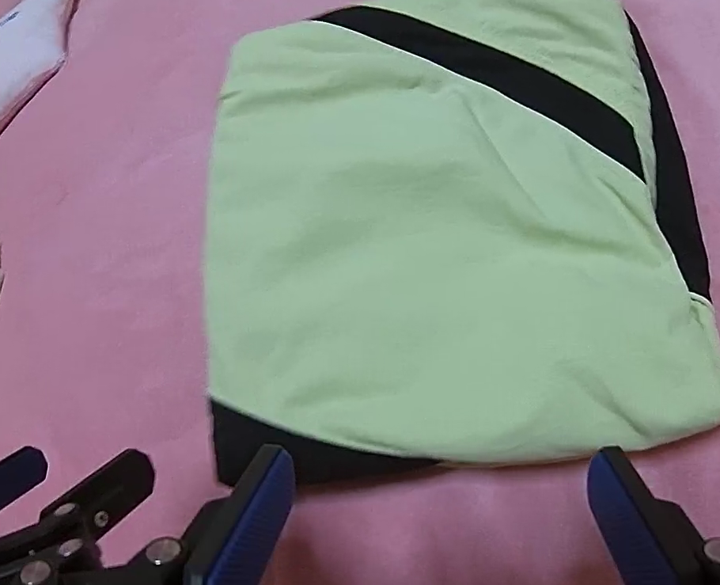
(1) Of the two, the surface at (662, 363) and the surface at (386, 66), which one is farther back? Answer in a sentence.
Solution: For the surface at (662, 363) versus the surface at (386, 66), the deeper object is the surface at (386, 66).
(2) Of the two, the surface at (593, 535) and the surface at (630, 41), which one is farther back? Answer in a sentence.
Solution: For the surface at (593, 535) versus the surface at (630, 41), the deeper object is the surface at (630, 41).
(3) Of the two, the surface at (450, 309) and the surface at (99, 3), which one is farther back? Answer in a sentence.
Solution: For the surface at (450, 309) versus the surface at (99, 3), the deeper object is the surface at (99, 3).
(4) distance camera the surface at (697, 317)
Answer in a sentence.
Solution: The surface at (697, 317) lies at roughly 18.5 centimeters from the camera.
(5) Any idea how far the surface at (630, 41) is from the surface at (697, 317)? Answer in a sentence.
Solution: The Euclidean distance from the surface at (630, 41) to the surface at (697, 317) measures 16.4 centimeters.
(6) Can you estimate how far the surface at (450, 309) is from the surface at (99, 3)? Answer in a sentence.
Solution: The segment joining the surface at (99, 3) and the surface at (450, 309) has a length of 89.8 centimeters.
